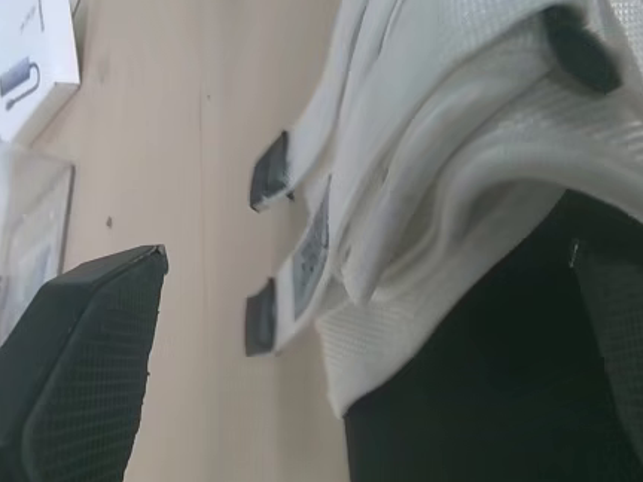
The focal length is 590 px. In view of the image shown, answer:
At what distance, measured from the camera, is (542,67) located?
0.255ft

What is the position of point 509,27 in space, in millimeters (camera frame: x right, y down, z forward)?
(24, -28, 75)

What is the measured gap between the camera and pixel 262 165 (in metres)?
0.205

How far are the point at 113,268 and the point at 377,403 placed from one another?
3.93 inches

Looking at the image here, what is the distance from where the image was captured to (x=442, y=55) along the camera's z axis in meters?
0.087

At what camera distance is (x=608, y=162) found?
0.080m

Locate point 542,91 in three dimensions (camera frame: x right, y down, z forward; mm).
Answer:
(30, -21, 80)

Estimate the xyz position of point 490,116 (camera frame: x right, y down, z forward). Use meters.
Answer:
(0.024, -0.018, 0.083)

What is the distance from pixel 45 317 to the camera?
68 millimetres

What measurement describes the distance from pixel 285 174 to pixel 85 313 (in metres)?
0.129

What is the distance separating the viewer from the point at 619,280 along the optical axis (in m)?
0.083

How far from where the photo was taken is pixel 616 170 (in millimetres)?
81

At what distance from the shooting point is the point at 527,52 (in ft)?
0.254

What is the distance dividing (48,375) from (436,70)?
0.070 m

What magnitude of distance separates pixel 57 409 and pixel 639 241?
8.0cm

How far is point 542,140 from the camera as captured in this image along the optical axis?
8.1cm

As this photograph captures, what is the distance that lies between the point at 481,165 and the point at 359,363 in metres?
0.083

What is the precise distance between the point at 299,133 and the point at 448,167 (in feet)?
0.330
